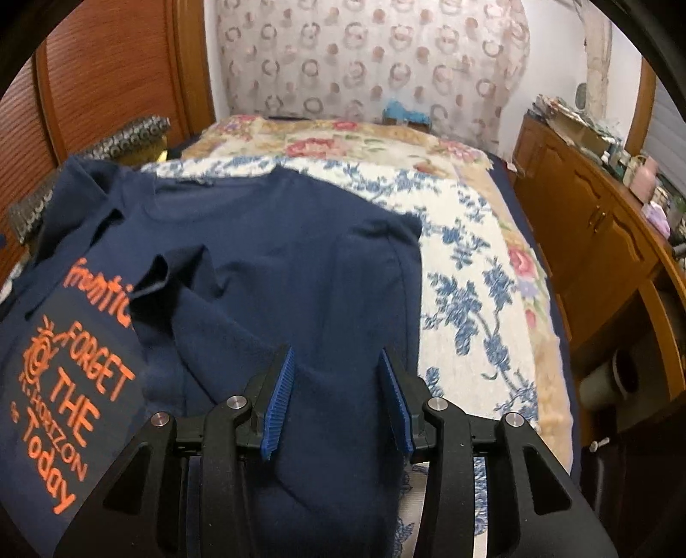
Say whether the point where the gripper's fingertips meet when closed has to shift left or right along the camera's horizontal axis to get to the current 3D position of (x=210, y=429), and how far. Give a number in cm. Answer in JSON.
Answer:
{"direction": "left", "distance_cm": 3.7}

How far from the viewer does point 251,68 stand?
4.846 ft

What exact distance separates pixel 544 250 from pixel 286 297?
158.8cm

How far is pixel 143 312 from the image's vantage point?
0.420 feet

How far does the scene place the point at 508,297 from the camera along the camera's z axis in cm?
15.9

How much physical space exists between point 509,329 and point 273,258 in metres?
0.16

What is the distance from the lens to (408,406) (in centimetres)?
7.6

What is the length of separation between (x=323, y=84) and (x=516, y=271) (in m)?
1.82

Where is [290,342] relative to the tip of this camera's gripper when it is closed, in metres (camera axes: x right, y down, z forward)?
(-0.024, -0.007, 0.004)

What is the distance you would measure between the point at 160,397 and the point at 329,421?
88 millimetres

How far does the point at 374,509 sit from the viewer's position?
0.268 feet

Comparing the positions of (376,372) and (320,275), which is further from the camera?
(320,275)

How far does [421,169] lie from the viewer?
0.87m

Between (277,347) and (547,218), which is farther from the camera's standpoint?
(547,218)

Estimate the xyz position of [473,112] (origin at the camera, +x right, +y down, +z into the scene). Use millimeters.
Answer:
(974, -1213, 1384)

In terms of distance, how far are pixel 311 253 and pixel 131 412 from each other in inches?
6.03

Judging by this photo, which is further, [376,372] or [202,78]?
[202,78]

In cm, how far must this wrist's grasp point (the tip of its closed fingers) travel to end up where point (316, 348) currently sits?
1.2

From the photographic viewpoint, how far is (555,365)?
1.260ft

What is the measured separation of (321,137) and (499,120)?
1390 mm

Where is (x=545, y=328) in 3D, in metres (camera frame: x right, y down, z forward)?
(0.464, 0.096, 0.443)

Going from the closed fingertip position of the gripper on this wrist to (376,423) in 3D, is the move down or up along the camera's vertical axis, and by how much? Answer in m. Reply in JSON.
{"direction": "down", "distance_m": 0.026}

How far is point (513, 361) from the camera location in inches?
5.08

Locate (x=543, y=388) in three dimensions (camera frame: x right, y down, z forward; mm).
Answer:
(392, 196, 354)

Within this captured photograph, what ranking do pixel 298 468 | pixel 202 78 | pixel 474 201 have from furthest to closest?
pixel 202 78 → pixel 474 201 → pixel 298 468

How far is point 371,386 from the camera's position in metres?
0.12

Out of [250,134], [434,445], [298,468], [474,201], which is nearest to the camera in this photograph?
[434,445]
